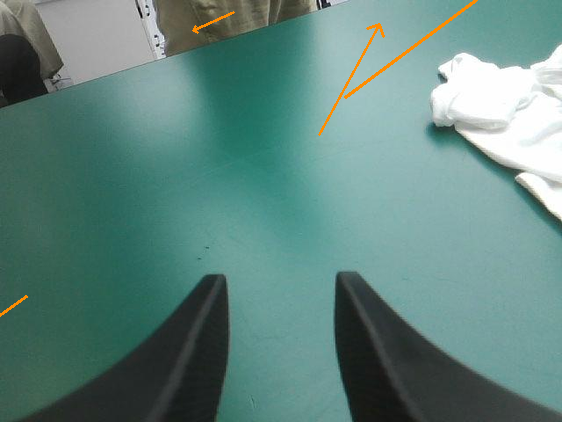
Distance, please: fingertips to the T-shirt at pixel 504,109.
about 432 mm
